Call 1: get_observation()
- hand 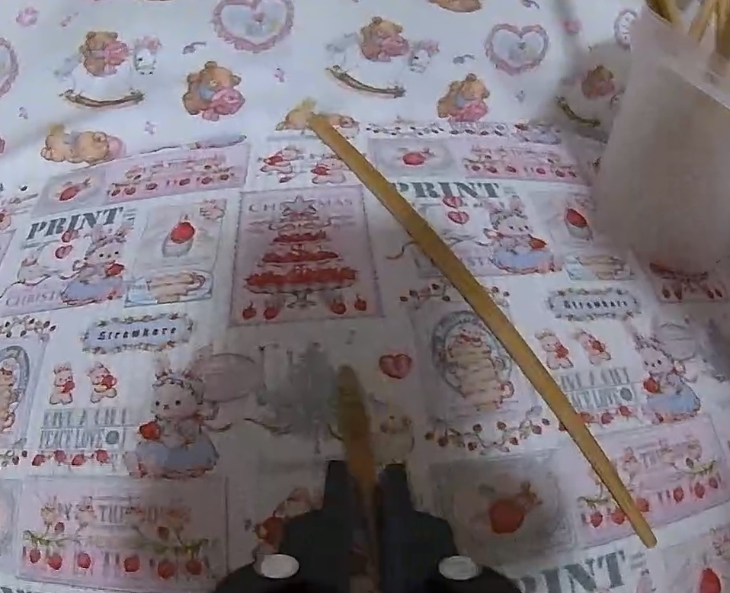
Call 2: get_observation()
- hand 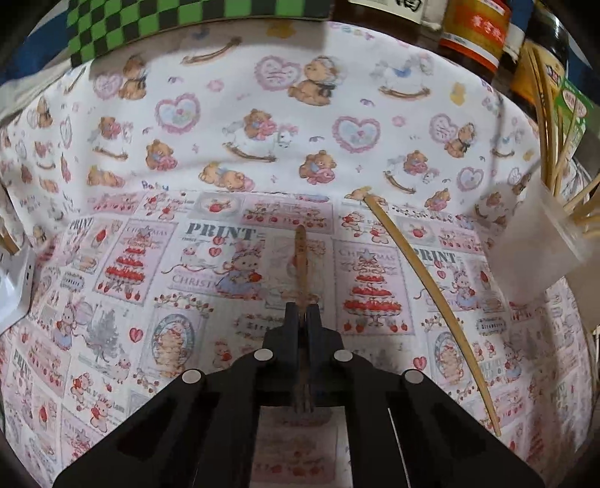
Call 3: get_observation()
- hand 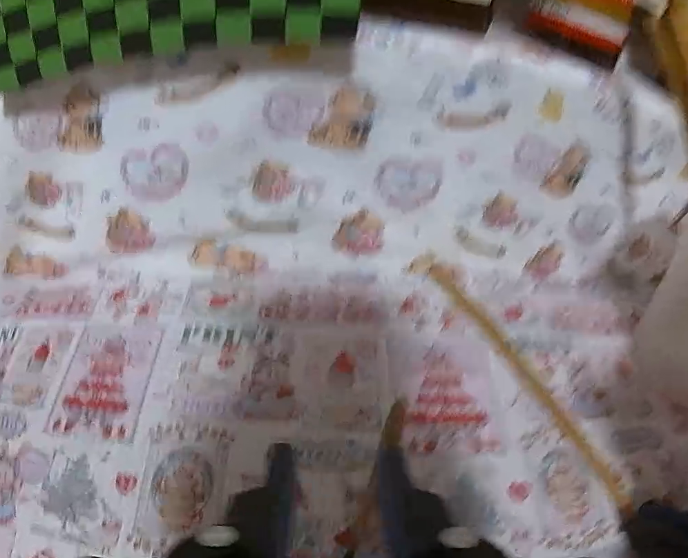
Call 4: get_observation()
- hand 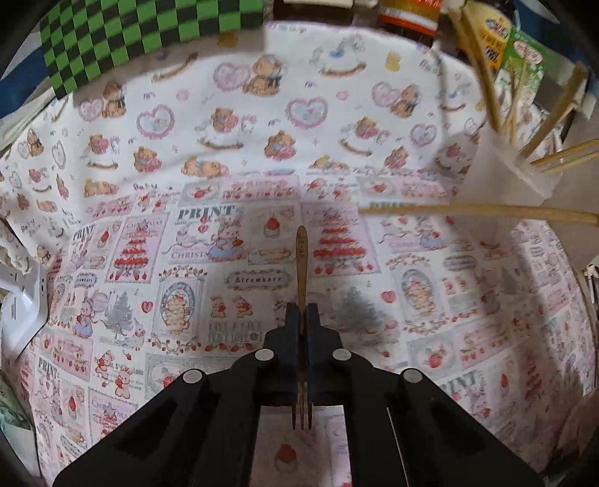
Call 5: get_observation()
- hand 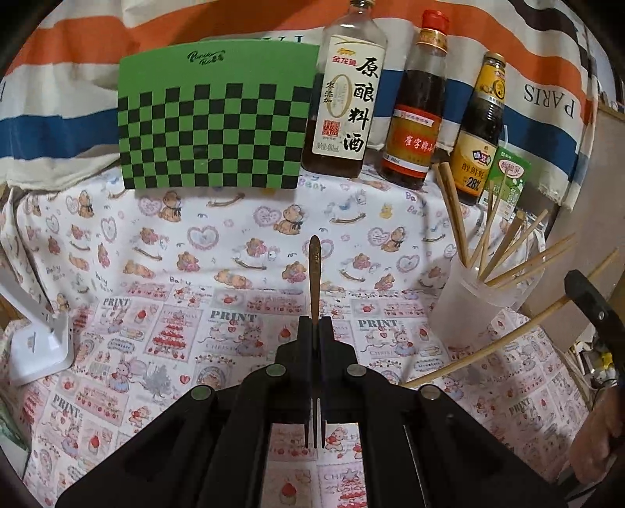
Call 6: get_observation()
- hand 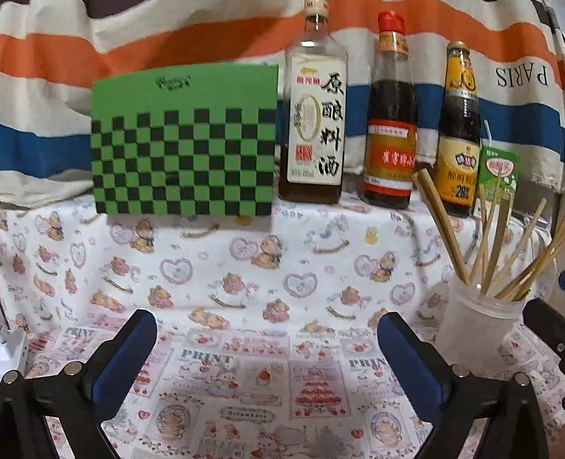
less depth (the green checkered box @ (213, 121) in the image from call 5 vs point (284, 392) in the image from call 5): Point (284, 392) in the image from call 5
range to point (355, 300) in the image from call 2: 0.141 meters
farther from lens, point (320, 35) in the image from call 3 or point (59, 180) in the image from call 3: Point (59, 180) in the image from call 3
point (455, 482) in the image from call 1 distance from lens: 0.126 meters
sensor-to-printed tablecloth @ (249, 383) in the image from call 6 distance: 0.211 meters
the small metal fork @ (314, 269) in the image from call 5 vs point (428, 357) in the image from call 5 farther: Point (428, 357) in the image from call 5
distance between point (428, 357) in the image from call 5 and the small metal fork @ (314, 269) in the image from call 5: 0.200 meters
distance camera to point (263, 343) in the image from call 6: 0.269 meters
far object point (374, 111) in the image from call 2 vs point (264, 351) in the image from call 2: Point (374, 111) in the image from call 2
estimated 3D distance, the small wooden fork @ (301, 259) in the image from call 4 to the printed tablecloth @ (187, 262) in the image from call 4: 0.088 meters
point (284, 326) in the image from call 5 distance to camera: 0.259 meters
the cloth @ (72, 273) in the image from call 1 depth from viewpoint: 0.170 meters
